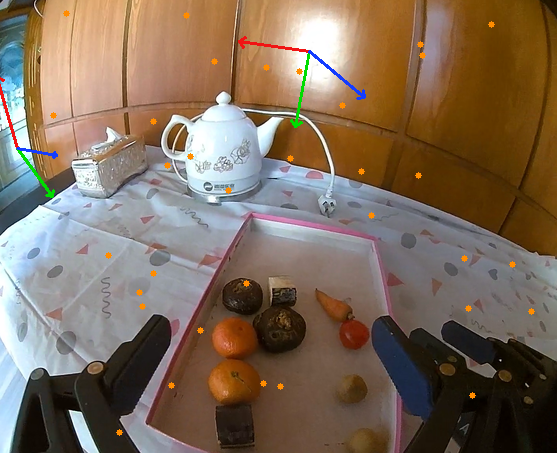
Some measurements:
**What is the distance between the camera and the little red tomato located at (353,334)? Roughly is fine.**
20 centimetres

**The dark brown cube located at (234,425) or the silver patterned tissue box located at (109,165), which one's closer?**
the dark brown cube

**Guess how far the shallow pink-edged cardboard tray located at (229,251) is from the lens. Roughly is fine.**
28 centimetres

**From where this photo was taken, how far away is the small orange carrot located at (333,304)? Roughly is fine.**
24 centimetres

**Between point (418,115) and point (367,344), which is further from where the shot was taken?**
point (418,115)

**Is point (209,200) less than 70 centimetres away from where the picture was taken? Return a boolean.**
true

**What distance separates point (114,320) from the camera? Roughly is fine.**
20 centimetres

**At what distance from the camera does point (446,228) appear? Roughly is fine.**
45 centimetres

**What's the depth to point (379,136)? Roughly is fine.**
47 centimetres

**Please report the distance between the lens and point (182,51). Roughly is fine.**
45 centimetres

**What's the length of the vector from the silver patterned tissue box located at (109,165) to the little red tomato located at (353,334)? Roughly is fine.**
54 centimetres

